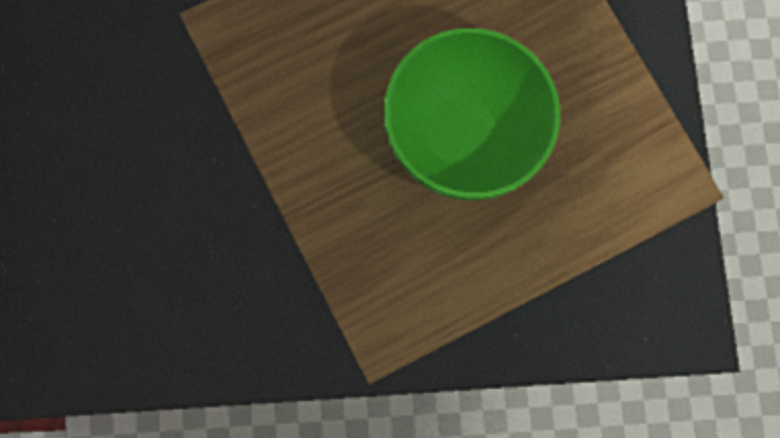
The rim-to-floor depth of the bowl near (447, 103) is 0.08 metres.
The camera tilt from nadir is 10 deg.
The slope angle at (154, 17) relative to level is 0 deg.
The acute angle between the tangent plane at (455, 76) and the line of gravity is 47 deg.
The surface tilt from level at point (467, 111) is 0 deg.
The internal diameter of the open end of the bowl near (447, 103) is 0.16 metres.
